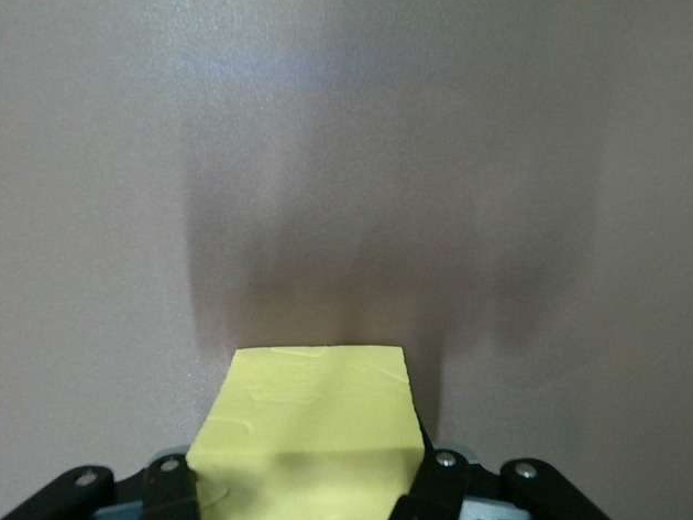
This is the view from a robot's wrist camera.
How far into the scene is the yellow block seen at [312, 402], counting from the camera?
[a] 0.128 meters
[b] 0.074 meters
a
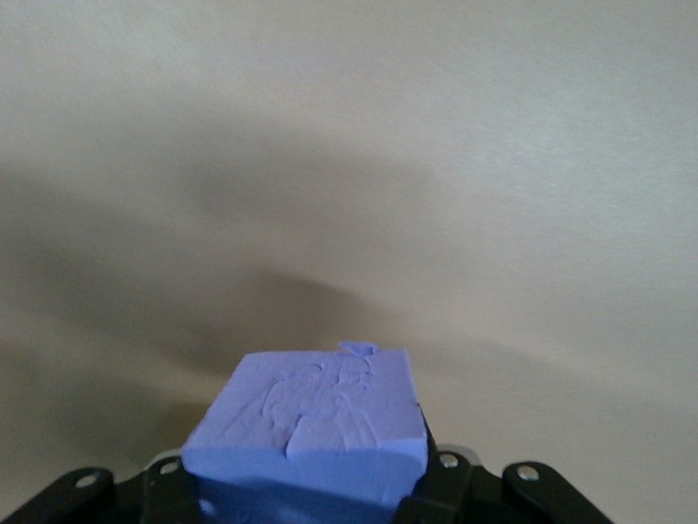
How far into the scene is the purple block seen at [311, 421], counting from the camera?
[a] 0.238 meters
[b] 0.110 meters
b
